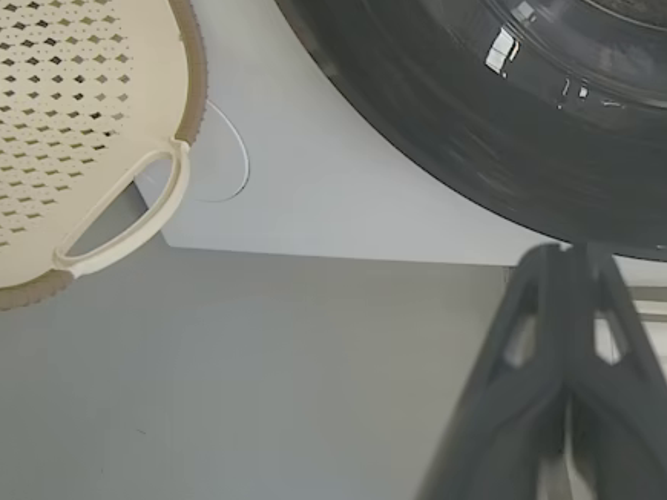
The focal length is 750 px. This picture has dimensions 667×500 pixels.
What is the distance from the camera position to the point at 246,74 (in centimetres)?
52.4

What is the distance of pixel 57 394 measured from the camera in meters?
0.639

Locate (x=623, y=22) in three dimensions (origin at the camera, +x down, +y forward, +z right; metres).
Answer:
(-0.137, 0.424, 0.170)

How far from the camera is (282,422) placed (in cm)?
92.3

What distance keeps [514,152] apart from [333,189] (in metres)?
0.176

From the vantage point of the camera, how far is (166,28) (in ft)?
1.667

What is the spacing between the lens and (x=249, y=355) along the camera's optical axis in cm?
84.8

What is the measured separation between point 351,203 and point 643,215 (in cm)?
22.5

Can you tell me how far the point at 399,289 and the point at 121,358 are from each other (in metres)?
0.553

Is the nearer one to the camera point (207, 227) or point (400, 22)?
point (400, 22)

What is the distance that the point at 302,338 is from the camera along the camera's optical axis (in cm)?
94.1

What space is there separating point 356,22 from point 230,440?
538 mm

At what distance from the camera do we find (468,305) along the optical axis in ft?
4.803

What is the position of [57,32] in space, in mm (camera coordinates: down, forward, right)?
(-139, 532, -169)

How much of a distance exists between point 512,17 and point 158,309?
42.5cm

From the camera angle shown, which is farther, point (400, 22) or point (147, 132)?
point (147, 132)

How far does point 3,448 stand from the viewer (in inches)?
23.70

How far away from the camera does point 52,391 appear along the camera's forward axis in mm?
633

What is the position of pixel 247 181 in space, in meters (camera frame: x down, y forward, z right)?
(-0.050, 0.593, -0.059)

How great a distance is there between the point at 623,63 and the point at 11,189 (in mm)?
358
